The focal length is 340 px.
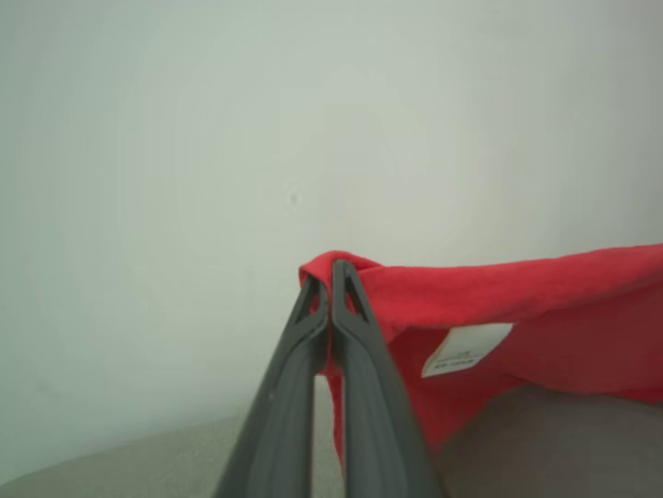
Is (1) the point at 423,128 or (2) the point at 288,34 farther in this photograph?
(1) the point at 423,128

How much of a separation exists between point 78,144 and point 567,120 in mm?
806

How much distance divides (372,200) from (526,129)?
0.33 metres

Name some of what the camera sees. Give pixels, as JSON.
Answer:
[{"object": "small white label", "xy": [465, 347]}]

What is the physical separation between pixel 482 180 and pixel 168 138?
19.97 inches

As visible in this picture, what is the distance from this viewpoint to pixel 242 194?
18.68 inches

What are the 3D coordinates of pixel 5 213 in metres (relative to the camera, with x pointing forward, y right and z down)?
(0.388, -0.402, -0.044)

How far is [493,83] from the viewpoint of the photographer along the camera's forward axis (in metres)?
0.57

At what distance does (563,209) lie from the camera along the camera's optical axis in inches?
26.15

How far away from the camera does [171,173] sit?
44.1 cm

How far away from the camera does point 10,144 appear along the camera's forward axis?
0.37 m

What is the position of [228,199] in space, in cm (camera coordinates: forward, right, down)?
(47.0, -14.7, -6.9)

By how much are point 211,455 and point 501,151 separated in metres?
0.63

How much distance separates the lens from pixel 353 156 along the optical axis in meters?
0.52

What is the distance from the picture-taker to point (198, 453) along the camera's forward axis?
0.37 metres

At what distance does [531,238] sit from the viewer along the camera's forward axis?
648 millimetres

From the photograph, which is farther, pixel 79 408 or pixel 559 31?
pixel 559 31

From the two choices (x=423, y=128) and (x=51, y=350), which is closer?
(x=51, y=350)
